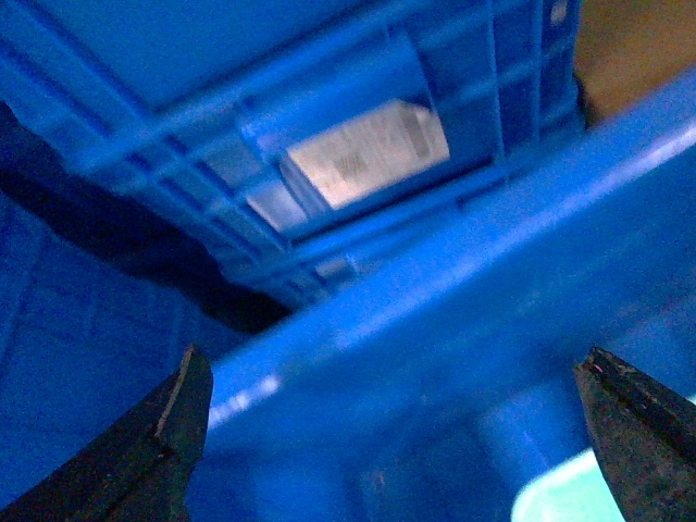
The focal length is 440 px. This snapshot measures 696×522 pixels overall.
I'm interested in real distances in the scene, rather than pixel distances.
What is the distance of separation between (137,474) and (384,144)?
0.232 metres

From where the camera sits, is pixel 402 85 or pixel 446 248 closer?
pixel 446 248

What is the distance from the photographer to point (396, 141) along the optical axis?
0.888ft

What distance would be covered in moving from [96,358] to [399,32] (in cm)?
31.1

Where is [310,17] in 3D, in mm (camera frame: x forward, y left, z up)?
(204, 22, 118)

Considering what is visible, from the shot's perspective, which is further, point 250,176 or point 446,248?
point 250,176

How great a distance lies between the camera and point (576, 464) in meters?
0.140

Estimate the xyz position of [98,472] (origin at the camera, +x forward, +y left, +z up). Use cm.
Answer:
(6.6, 3.9, -3.0)

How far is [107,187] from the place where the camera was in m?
0.257

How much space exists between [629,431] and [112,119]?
0.825 ft

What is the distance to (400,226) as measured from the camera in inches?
13.67

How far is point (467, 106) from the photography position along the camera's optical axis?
0.265 m

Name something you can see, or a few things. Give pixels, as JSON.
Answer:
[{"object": "crate wall", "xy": [457, 326]}, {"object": "blue box", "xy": [435, 435]}]

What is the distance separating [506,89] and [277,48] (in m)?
0.136

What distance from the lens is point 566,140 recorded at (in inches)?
12.34

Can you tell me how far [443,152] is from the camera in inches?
11.51

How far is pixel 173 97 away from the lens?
0.224 metres

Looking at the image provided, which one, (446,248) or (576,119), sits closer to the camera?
(446,248)
